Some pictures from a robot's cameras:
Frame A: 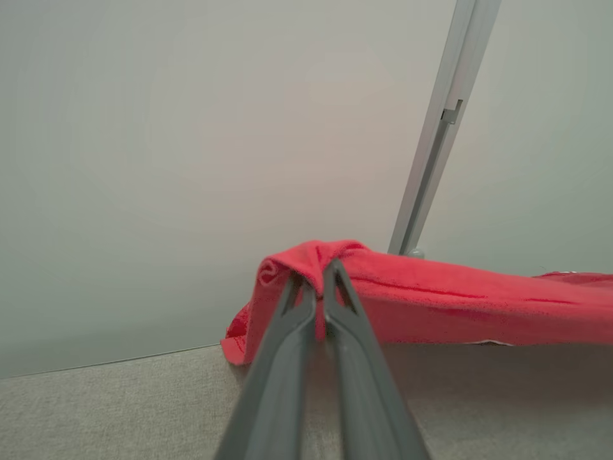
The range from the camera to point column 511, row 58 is 42.3 cm.
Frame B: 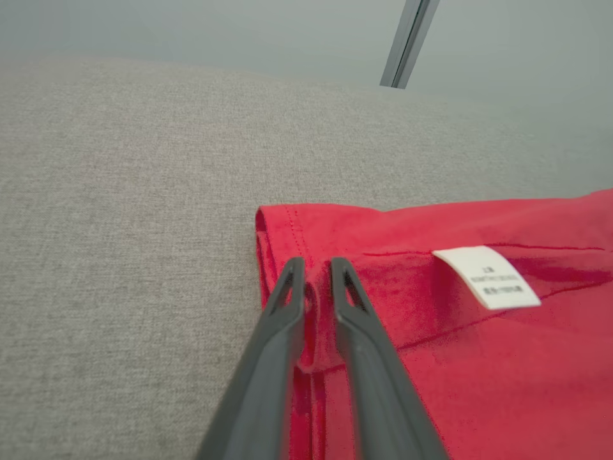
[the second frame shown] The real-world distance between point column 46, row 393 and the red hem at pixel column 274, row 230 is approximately 10.7 cm.
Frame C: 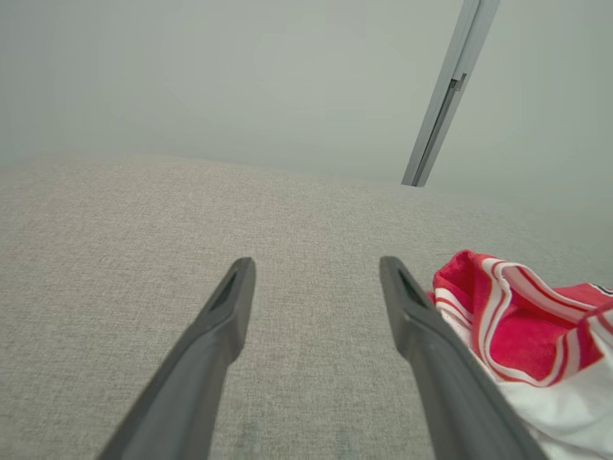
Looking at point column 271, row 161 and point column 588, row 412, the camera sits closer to point column 588, row 412.
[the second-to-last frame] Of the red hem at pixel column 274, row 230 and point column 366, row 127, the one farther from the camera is point column 366, row 127.
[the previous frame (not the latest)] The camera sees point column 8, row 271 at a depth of 14.2 cm.
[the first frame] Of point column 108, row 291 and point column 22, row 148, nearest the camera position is point column 22, row 148.
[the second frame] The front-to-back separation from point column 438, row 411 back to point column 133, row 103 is 13.9 cm.
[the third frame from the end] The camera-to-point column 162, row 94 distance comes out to 34.1 cm.
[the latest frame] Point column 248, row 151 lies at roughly 72.5 cm from the camera.
